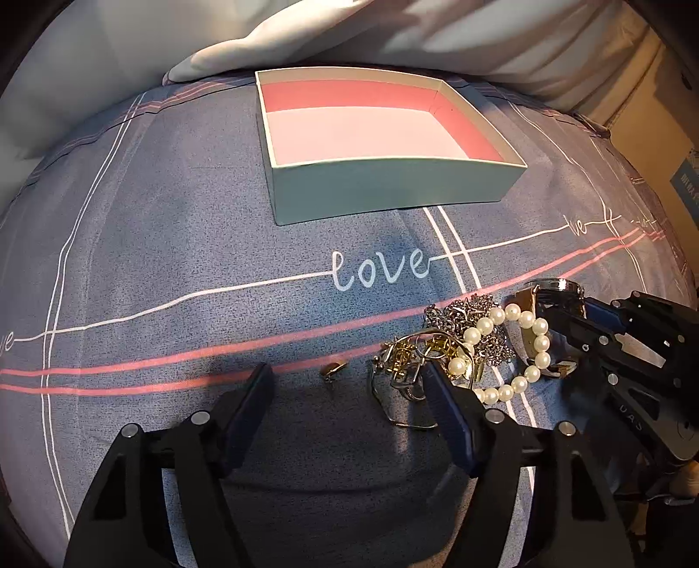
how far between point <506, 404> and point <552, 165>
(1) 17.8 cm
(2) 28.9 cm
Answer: 2
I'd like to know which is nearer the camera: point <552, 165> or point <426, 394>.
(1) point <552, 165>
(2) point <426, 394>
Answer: 2
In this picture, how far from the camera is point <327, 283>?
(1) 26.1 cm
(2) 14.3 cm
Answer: 2
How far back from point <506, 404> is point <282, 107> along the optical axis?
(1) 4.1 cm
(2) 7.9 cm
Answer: 2
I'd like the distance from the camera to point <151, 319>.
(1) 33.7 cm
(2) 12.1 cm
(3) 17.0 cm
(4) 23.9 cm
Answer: 2
